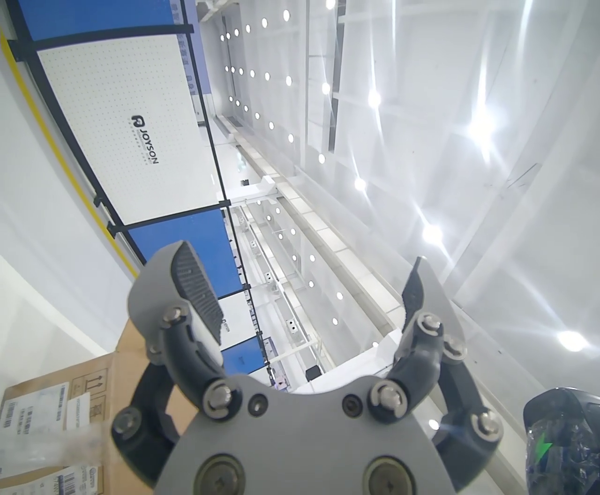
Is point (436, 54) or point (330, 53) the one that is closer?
point (436, 54)

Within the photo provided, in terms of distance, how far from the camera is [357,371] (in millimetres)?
5865

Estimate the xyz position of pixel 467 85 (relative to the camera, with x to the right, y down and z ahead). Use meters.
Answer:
(2.791, -2.823, 3.655)

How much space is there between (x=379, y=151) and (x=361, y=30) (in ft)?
9.362

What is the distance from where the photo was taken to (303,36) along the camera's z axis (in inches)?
257.28

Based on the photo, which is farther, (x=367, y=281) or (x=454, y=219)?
(x=367, y=281)

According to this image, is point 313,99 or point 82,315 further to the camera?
point 313,99

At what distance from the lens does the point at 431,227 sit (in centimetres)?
527.7

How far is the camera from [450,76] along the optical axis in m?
3.833

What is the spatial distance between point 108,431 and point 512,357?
6728 millimetres

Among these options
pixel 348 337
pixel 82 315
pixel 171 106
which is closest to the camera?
pixel 82 315

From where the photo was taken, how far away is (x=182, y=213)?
89.62 inches

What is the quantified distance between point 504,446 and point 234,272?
6568mm

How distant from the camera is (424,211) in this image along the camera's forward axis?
5.267 meters

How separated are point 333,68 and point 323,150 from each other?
2.263 metres

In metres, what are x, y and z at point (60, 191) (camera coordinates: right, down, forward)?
(-1.711, -0.381, 1.440)

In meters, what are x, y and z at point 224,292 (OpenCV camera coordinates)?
(-1.162, 0.651, 3.156)

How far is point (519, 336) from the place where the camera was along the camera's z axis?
169.46 inches

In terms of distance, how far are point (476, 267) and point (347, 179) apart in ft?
13.878

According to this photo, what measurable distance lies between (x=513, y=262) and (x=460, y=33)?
419.9cm

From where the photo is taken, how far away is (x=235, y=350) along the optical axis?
13.575 ft

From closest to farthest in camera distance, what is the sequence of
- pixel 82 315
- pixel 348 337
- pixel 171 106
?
pixel 82 315 < pixel 171 106 < pixel 348 337

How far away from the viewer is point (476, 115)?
12.240 ft
